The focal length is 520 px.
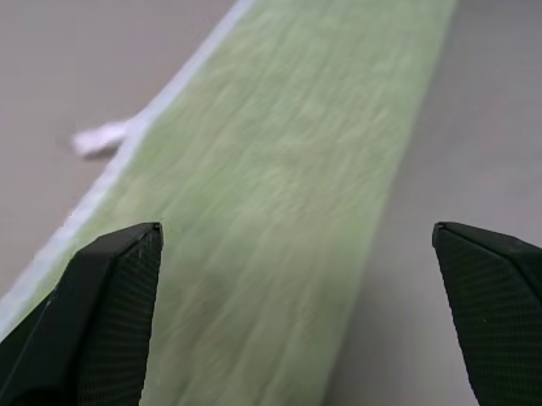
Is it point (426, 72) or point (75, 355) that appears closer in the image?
point (75, 355)

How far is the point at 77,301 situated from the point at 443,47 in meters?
0.219

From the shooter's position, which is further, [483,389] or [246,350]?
[246,350]

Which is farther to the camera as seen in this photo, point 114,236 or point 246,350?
point 246,350

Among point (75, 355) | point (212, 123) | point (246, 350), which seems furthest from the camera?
point (212, 123)

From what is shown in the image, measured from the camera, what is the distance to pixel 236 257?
170 millimetres

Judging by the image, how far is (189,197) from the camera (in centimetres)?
18.9

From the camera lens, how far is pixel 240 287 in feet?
0.534

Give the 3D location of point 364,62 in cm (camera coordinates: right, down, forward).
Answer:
(4.2, -6.4, 23.4)

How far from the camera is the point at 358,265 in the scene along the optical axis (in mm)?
168

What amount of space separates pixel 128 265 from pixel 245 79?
0.544 ft

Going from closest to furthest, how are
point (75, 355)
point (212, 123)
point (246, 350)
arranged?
point (75, 355), point (246, 350), point (212, 123)

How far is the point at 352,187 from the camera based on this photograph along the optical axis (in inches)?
7.46

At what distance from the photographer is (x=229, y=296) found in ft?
0.528

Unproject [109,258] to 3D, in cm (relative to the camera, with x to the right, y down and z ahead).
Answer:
(-2.4, 0.8, 7.5)

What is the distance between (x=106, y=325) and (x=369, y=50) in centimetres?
20.3

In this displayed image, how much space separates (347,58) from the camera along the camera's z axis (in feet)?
0.775

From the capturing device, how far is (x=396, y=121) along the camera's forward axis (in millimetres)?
211

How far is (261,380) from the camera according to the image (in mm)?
143

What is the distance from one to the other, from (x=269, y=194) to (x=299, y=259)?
0.098 feet

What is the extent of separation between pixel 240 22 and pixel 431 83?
0.098 meters

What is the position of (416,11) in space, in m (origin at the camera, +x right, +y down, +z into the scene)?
(0.072, -0.095, 0.256)

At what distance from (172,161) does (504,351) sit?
150 millimetres
